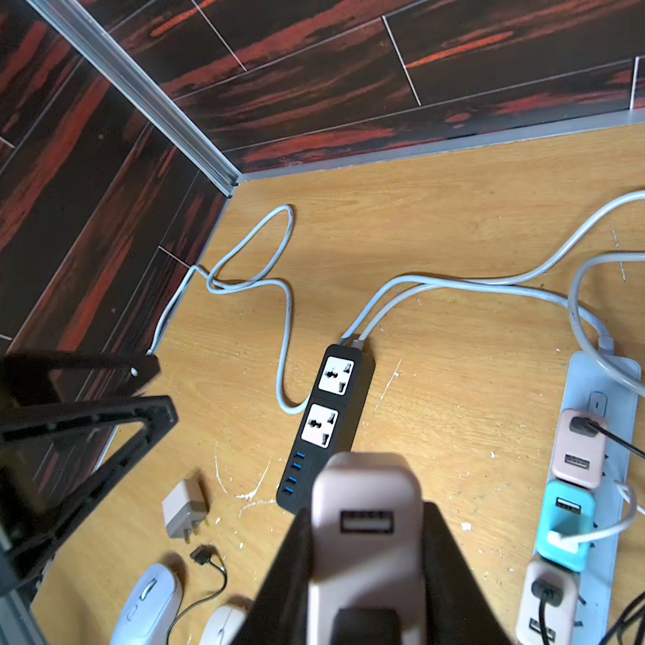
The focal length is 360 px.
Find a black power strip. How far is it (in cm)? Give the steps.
Position in the image: (336, 401)
Edge pixels: (301, 422), (353, 440)
Size in the image = √((353 - 301)² + (440 - 422)²) = 55 px
Real size ≈ 5.5 cm
Distance from the camera = focal length · real size / size in the image = 360 · 5.5 / 55 = 36.0 cm
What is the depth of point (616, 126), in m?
0.368
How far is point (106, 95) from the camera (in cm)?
58.4
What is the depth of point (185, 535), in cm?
40.9
